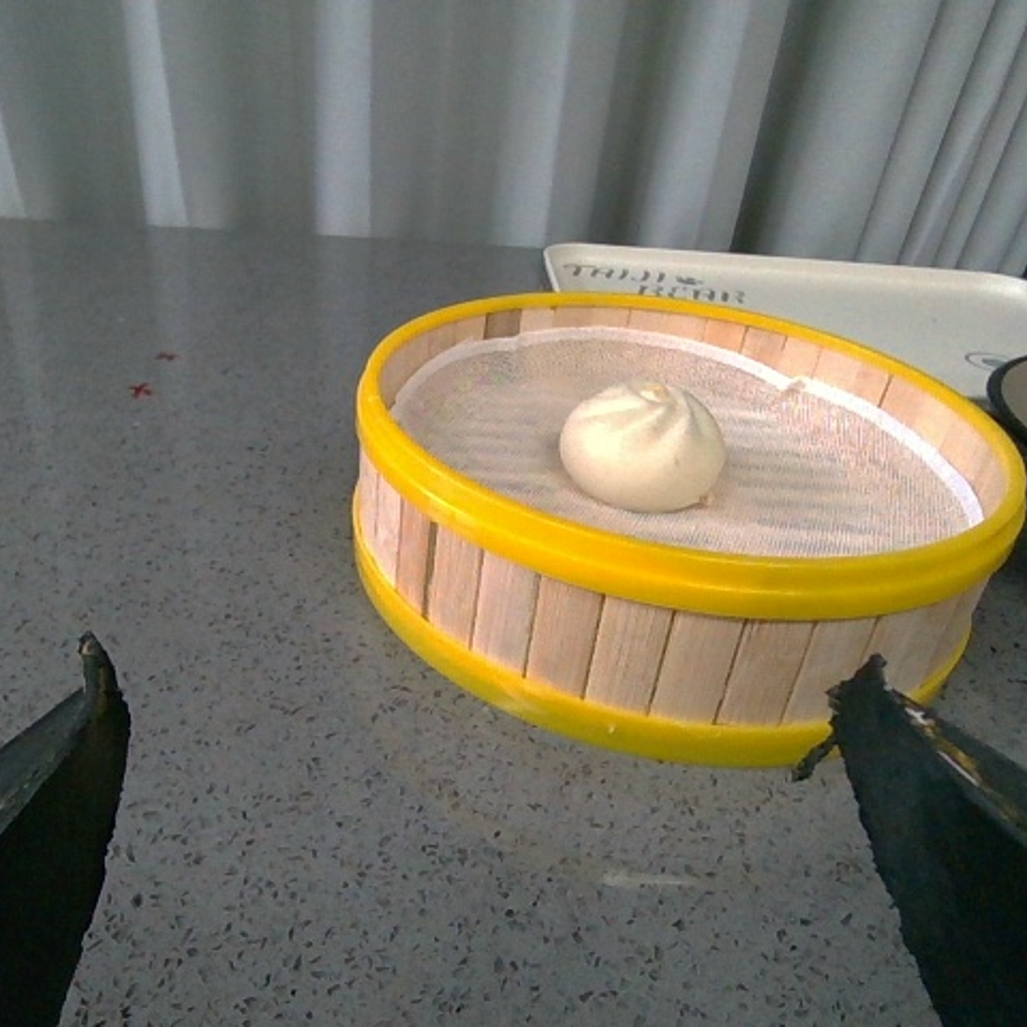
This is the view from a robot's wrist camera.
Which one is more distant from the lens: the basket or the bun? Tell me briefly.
Comparing the bun and the basket, the more distant object is the bun.
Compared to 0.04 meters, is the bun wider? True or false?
True.
